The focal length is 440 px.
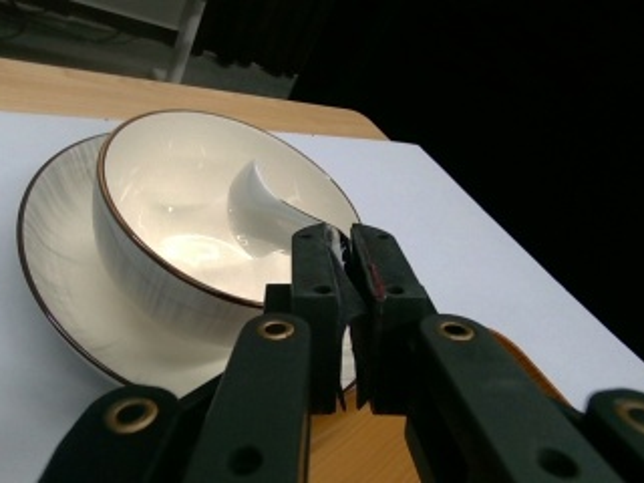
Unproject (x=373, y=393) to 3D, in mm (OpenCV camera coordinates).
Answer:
(9, 28, 81)

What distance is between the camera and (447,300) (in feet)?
1.06

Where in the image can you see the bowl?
[172, 216]

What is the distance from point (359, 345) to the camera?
8.6cm

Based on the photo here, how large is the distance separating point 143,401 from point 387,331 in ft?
0.14

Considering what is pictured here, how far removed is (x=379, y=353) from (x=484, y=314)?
0.943ft

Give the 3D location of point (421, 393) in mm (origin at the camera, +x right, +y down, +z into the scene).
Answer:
(16, 25, 73)

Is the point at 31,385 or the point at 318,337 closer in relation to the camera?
the point at 318,337

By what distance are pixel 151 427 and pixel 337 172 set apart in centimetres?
31.9

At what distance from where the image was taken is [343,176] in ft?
1.18

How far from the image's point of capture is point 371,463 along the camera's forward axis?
0.20 m

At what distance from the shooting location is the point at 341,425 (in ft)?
0.66

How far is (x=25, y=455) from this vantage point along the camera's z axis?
0.13m

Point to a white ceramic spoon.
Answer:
(266, 206)

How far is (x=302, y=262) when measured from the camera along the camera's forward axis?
9.2 cm

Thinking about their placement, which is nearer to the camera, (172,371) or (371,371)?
(371,371)

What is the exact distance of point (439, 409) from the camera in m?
0.06

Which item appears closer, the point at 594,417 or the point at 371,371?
the point at 594,417

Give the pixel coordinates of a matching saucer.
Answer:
(55, 242)
